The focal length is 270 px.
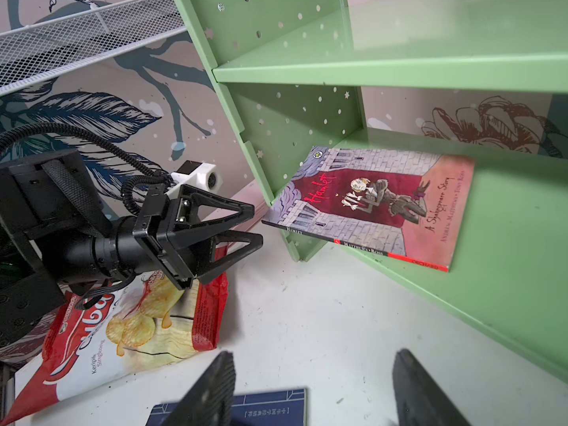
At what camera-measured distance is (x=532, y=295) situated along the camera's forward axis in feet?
0.516

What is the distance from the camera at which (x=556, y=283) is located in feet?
0.514

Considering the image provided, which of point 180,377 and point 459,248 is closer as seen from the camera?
point 459,248

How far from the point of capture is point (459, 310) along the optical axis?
0.169 meters

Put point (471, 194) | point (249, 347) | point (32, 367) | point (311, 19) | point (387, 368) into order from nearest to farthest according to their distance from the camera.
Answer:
1. point (471, 194)
2. point (387, 368)
3. point (311, 19)
4. point (249, 347)
5. point (32, 367)

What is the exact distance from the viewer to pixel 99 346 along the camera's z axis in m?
0.370

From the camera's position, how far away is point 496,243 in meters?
0.191

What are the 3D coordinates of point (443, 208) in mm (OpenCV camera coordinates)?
(144, -4, 224)

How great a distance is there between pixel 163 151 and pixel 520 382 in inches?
25.56

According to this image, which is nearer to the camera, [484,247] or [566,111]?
[484,247]

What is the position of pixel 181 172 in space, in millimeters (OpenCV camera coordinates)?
(-126, -48, 352)

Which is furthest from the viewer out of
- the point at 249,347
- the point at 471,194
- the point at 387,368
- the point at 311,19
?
the point at 249,347

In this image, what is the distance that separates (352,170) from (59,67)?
0.441 m

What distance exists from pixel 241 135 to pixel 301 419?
28.0 cm

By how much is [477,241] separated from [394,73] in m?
0.156

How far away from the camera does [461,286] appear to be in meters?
0.179

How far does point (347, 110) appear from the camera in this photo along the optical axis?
0.384m

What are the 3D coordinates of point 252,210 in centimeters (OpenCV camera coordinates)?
(-3.1, -0.2, 28.7)

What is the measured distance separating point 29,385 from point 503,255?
0.554m

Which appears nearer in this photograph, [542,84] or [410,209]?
[542,84]

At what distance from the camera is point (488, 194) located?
225 mm

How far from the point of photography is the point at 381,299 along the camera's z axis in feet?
1.083

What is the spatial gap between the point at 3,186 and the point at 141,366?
239 millimetres
